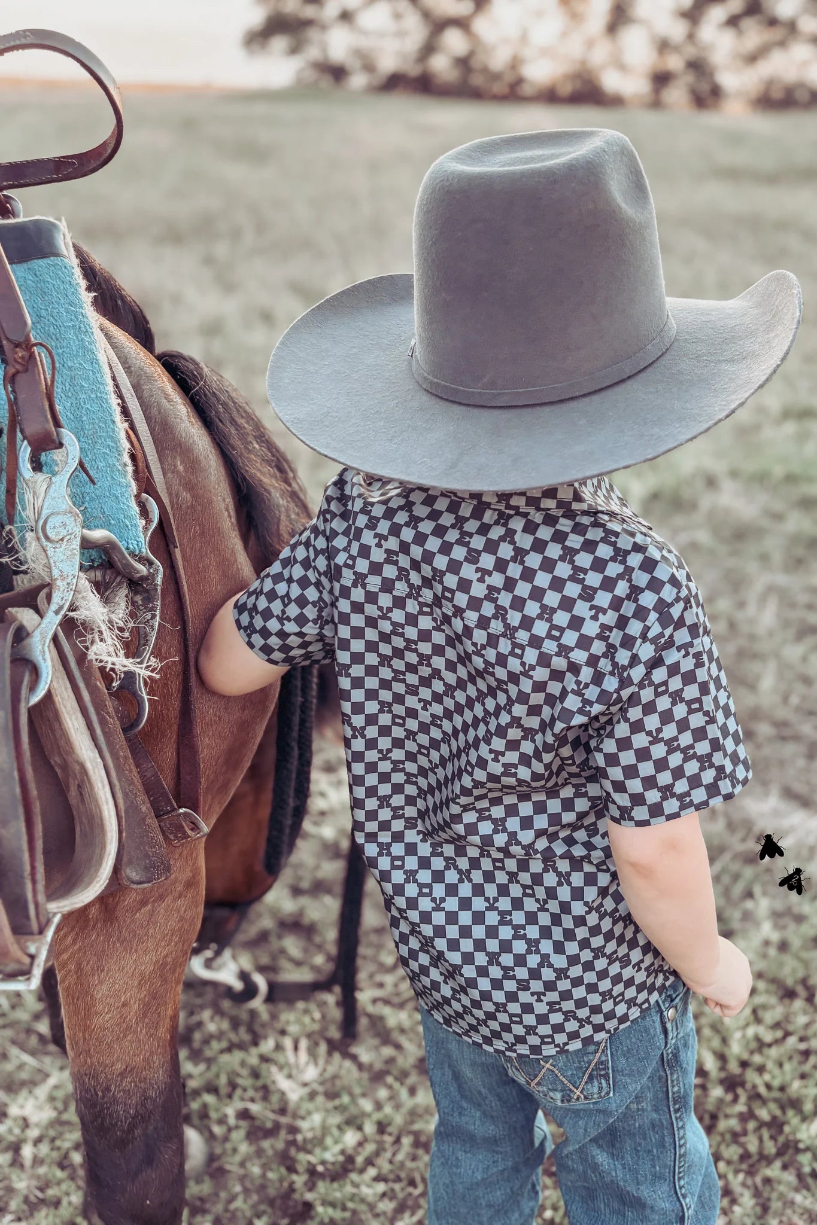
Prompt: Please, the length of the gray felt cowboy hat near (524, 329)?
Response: 336 mm.

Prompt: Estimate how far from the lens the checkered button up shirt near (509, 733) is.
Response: 1030 mm.

